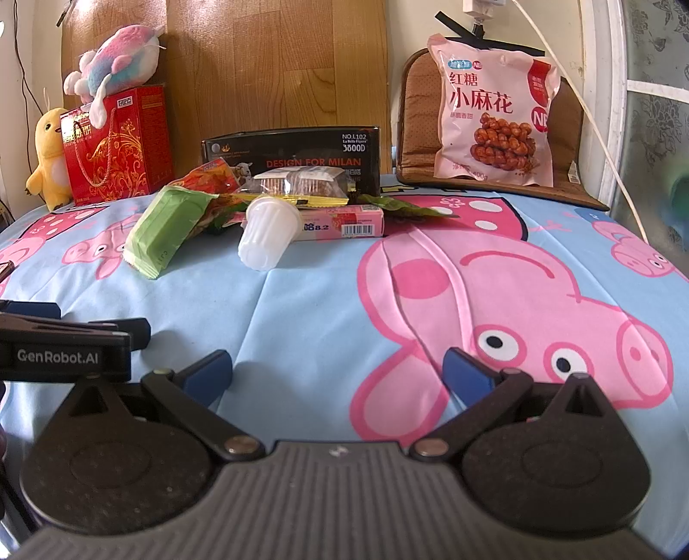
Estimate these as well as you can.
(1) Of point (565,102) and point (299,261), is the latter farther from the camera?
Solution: No
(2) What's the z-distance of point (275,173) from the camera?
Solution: 9.2in
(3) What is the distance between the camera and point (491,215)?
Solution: 11.7in
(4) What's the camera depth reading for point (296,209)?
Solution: 8.8in
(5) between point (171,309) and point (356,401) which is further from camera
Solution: Point (171,309)
